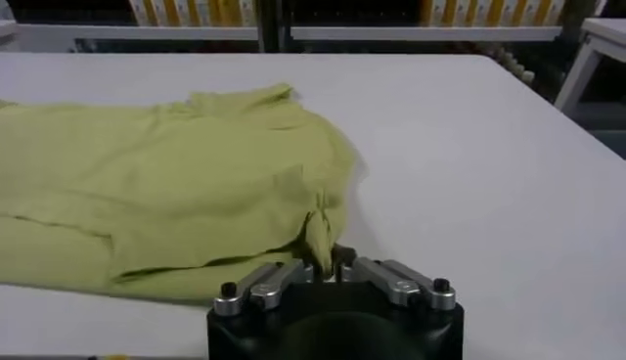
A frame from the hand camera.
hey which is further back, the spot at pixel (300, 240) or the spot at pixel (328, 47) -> The spot at pixel (328, 47) is more distant.
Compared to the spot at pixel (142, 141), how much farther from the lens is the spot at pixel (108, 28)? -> By about 68.8 centimeters.
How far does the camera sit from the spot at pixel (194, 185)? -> 32.1 centimeters from the camera.
